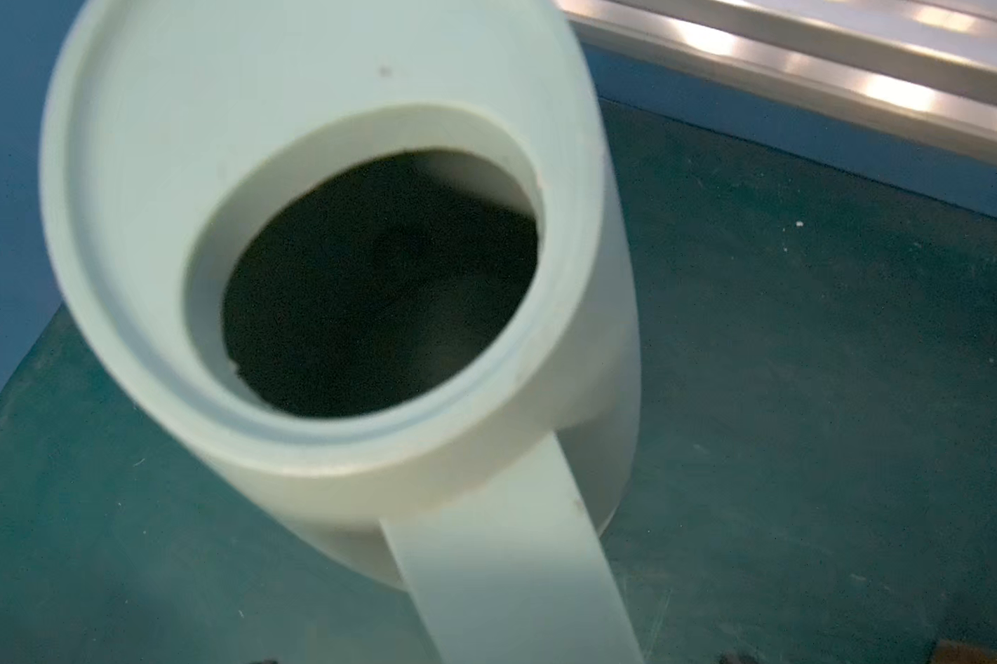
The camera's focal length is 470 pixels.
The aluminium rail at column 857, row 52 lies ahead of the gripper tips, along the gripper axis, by 15.0 centimeters.
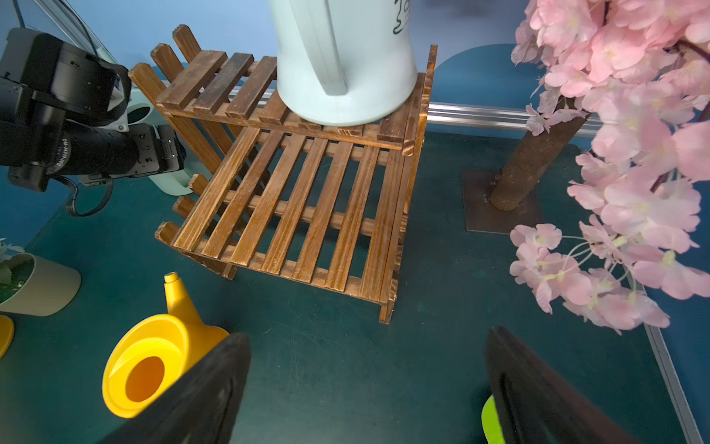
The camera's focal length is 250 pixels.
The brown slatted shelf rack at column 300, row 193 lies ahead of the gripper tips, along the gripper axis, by 27.0 centimeters.
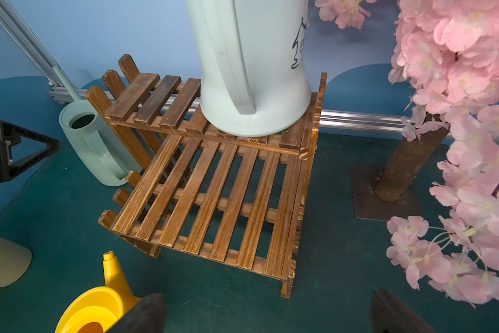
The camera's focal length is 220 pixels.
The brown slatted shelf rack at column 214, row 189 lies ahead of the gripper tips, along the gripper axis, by 27.6 centimeters.
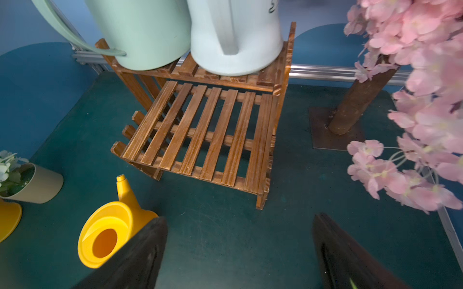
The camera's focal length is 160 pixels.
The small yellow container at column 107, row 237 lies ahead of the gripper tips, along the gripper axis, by 12.7 centimeters.
